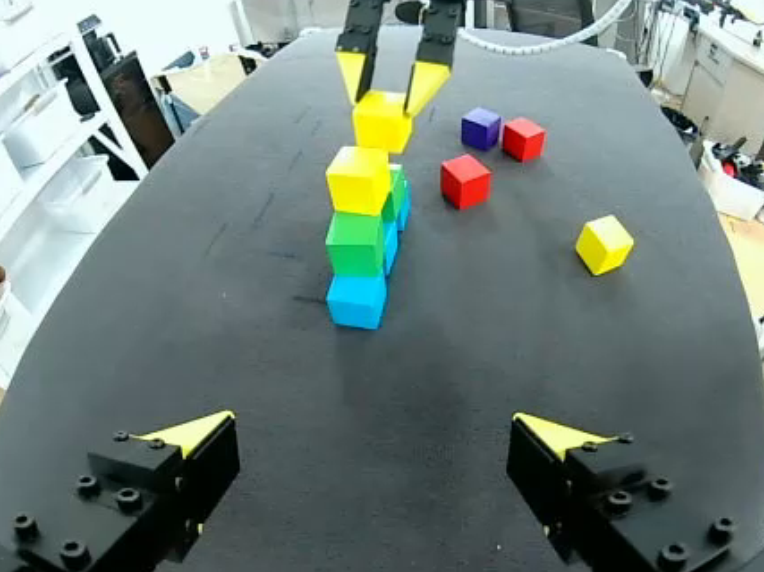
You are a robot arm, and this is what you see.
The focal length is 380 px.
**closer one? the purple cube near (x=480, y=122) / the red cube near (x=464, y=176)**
red cube

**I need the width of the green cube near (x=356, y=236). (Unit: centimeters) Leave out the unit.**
3.3

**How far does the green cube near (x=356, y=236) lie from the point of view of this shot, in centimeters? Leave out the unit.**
21.9

